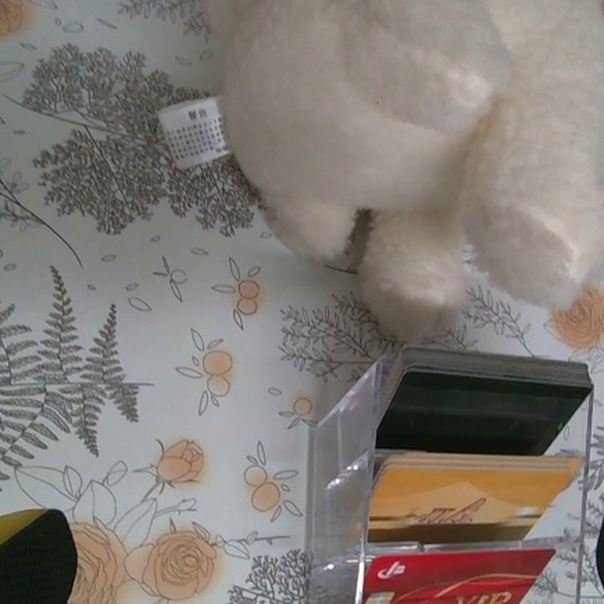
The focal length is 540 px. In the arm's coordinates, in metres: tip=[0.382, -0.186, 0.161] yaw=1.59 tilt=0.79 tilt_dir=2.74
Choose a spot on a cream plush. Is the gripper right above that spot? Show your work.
Cream plush: at (447, 117)
Where the gripper would land: (201, 501)
Gap right in the picture ≈ 0.051 m
Gap up in the picture ≈ 0.114 m
Picture right, in the arm's axes = (cos(yaw), sin(yaw)) = (cos(1.59), sin(1.59)) = (-0.019, 1.000)
Picture up, in the arm's axes = (-sin(yaw), cos(yaw)) = (-1.000, -0.019)
Move = gap right × picture right + gap up × picture up = 0.051 × (-0.019, 1.000) + 0.114 × (-1.000, -0.019) = (-0.115, 0.049) m
Goal = tip + move = (0.382, -0.186) + (-0.115, 0.049) = (0.267, -0.137) m
Length of the move = √((-0.115)² + 0.049²) = 0.125 m
Lined up (within 0.02 m)? 0.125 ≥ 0.02, so no
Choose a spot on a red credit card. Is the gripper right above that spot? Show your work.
Red credit card: at (413, 590)
Where the gripper would land: (201, 501)
Gap right in the picture ≈ 0.079 m
Gap up in the picture ≈ -0.036 m
Picture right, in the arm's axes = (cos(yaw), sin(yaw)) = (cos(1.59), sin(1.59)) = (-0.019, 1.000)
Picture up, in the arm's axes = (-sin(yaw), cos(yaw)) = (-1.000, -0.019)
Move = gap right × picture right + gap up × picture up = 0.079 × (-0.019, 1.000) + (-0.036) × (-1.000, -0.019) = (0.034, 0.080) m
Goal = tip + move = (0.382, -0.186) + (0.034, 0.080) = (0.416, -0.106) m
Length of the move = √(0.034² + 0.080²) = 0.087 m
Lined up (within 0.02 m)? 0.087 ≥ 0.02, so no
